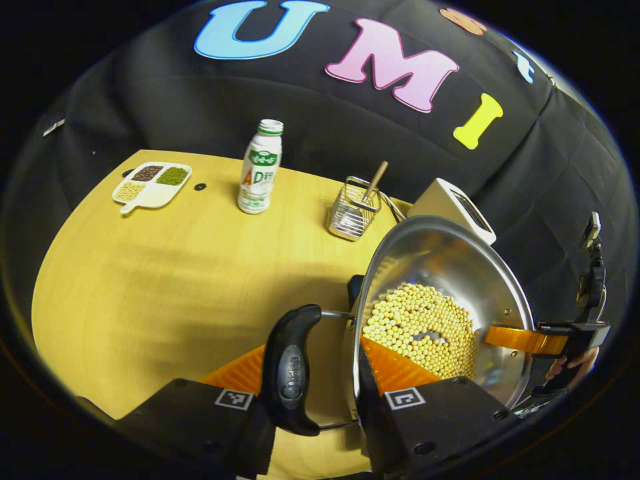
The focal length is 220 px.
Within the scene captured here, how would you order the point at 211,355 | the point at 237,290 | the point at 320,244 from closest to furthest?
1. the point at 211,355
2. the point at 237,290
3. the point at 320,244

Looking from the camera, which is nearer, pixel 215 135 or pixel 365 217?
pixel 365 217

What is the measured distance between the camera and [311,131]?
0.545m

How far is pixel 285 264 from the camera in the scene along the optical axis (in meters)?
0.346

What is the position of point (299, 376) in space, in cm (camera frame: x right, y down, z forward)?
(-0.9, 6.6, 7.3)

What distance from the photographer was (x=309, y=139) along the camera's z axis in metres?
0.565

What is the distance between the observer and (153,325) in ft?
0.636

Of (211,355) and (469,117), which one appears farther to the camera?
(469,117)

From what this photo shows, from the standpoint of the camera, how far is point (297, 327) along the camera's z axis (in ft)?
0.307

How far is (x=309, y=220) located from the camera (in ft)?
1.450

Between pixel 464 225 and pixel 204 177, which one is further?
pixel 204 177

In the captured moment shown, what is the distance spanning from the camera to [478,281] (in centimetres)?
22.1

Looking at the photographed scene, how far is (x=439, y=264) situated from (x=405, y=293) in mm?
61

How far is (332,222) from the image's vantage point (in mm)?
422

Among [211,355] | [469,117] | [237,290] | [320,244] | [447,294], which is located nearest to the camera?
[211,355]

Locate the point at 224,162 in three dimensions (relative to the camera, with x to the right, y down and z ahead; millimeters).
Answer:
(-255, -236, 494)

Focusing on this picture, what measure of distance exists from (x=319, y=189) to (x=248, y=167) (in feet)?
0.816

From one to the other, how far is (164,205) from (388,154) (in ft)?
2.148

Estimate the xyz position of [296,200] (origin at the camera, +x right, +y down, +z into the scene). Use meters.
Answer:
(-0.054, -0.102, 0.475)

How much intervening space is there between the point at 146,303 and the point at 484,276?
458 mm

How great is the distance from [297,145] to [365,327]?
0.585 m

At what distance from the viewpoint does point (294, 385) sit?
6.9 cm

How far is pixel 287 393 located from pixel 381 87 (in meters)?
0.693
